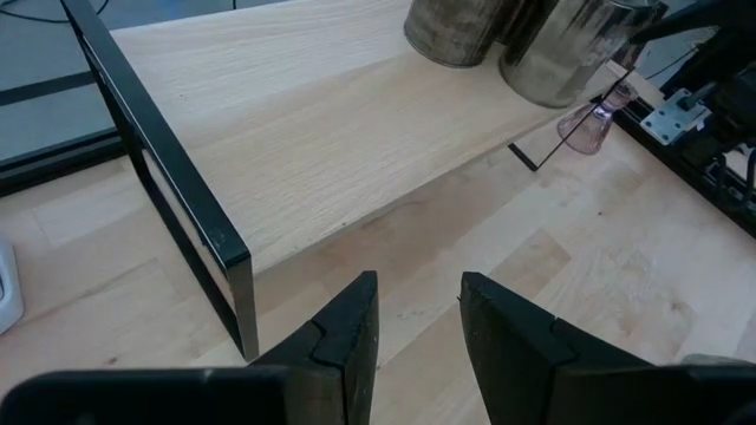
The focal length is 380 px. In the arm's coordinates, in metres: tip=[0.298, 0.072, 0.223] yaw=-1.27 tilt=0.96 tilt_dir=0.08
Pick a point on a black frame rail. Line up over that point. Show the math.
Black frame rail: at (145, 131)
Where the gripper would land: (306, 399)
Gap right in the image ≈ -0.106 m
Gap up in the image ≈ 0.084 m
Image right, in the arm's axes = (cos(yaw), sin(yaw)) = (cos(-1.27), sin(-1.27)) = (0.296, -0.955)
Image up, in the arm's axes = (-sin(yaw), cos(yaw)) = (0.955, 0.296)
Move = gap right × image right + gap up × image up = -0.106 × (0.296, -0.955) + 0.084 × (0.955, 0.296) = (0.049, 0.126) m
Goal = tip + move = (0.298, 0.072) + (0.049, 0.126) = (0.347, 0.198) m
Length of the move = √(0.049² + 0.126²) = 0.135 m
Lined up already (within 0.02 m)? 0.135 ≥ 0.02, so no
